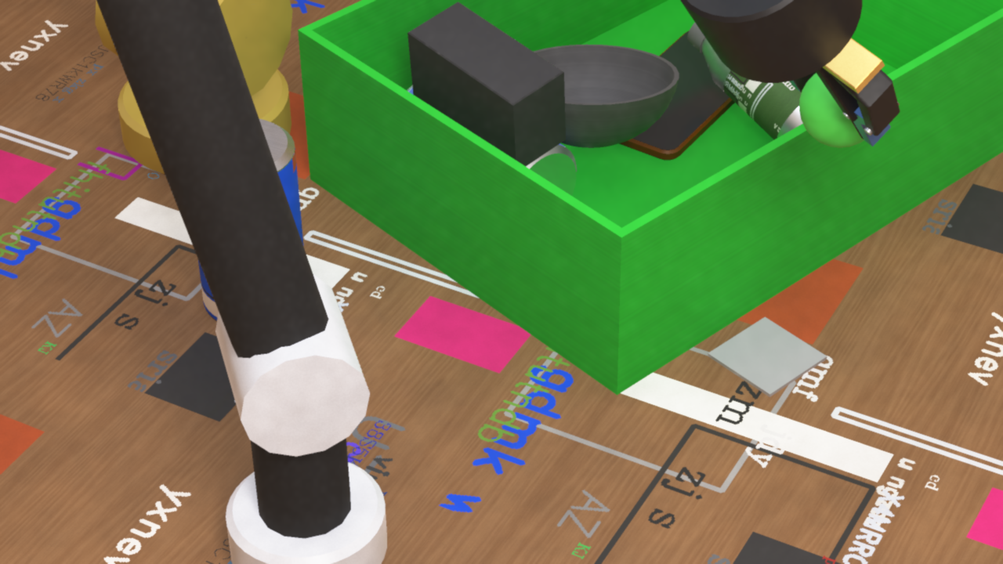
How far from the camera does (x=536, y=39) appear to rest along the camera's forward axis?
1.57 m

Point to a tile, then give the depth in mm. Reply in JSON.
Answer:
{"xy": [767, 356], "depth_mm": 1338}

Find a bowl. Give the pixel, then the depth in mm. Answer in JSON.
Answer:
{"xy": [611, 84], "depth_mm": 1495}

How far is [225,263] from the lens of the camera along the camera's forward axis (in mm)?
1053

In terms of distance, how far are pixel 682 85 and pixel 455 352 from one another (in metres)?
0.32

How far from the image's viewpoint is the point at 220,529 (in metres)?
1.23

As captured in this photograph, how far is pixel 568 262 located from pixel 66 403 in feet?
1.03

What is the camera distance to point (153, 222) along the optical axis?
1455mm

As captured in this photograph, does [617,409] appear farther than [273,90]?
No

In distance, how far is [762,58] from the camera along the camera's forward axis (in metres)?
1.01

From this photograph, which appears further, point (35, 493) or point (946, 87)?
point (946, 87)

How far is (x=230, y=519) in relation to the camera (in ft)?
3.90

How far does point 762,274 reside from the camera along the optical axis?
4.479 ft

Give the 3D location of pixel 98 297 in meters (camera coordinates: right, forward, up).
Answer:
(-0.257, 1.394, -0.010)

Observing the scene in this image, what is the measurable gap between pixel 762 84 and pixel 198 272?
15.73 inches

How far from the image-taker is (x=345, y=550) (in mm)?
1171

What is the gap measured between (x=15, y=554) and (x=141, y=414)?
127 millimetres

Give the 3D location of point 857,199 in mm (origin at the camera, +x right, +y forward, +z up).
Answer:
(229, 1401, 53)

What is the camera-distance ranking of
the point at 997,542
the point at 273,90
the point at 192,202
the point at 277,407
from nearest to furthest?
the point at 192,202 → the point at 277,407 → the point at 997,542 → the point at 273,90
